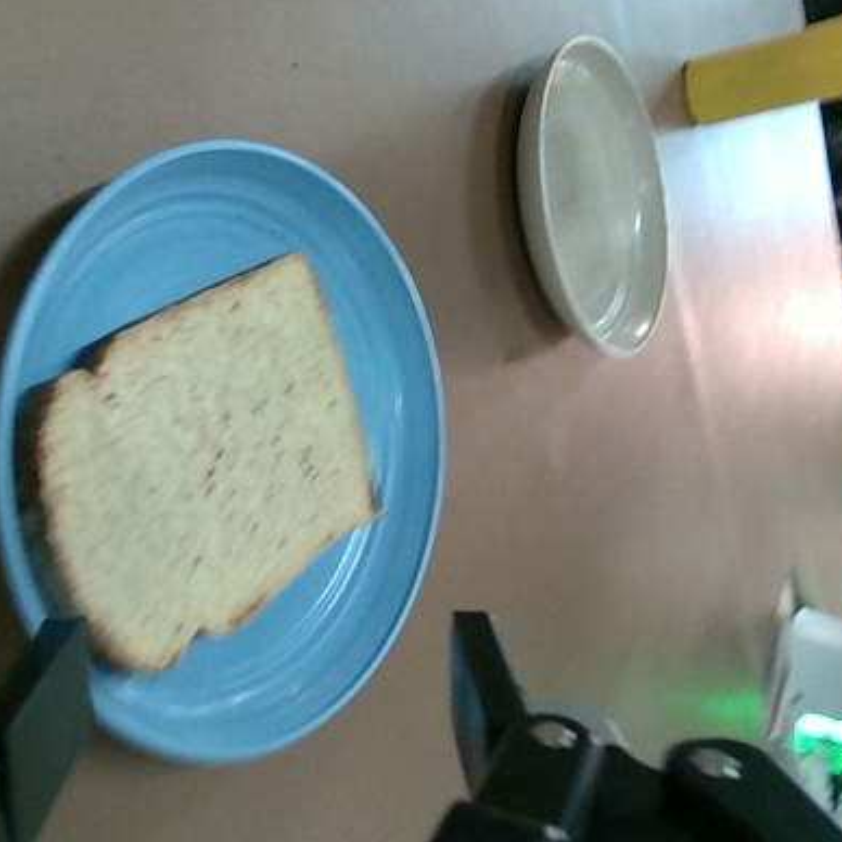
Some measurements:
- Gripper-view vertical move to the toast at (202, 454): Up.
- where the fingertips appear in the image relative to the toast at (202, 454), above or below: Below.
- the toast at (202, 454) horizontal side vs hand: Left.
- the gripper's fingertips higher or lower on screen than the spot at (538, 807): Higher.
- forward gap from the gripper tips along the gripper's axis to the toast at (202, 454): 10 centimetres.
